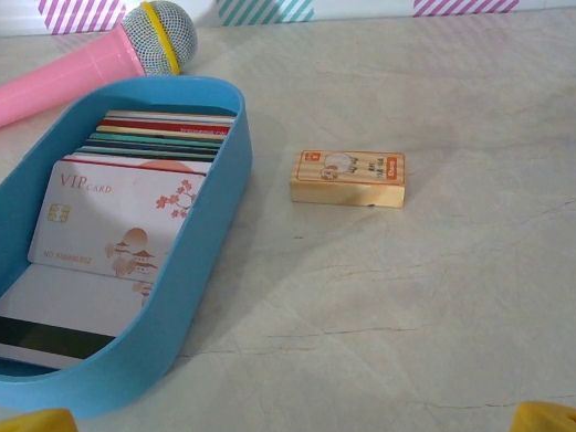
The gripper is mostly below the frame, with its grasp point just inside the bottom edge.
Along where the gripper points, the separation between its tips and the pink toy microphone is twenty-seven centimetres.
To touch the small wooden block, the robot must shift its gripper three centimetres right, one centimetre up and sixteen centimetres forward.
For the fingers to line up with the pink toy microphone, the hand should shift seventeen centimetres left.
The TCP, moving up or down in the tool frame to center on the pink toy microphone, needs to go six centimetres up.
Ignoring sideways offset, the blue tray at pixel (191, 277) is ahead of the fingertips along the approach axis by ten centimetres.
Distance from the claw tips to the credit cards is estimated at sixteen centimetres.
The lateral move that lines the hand up with the blue tray is four centimetres left.
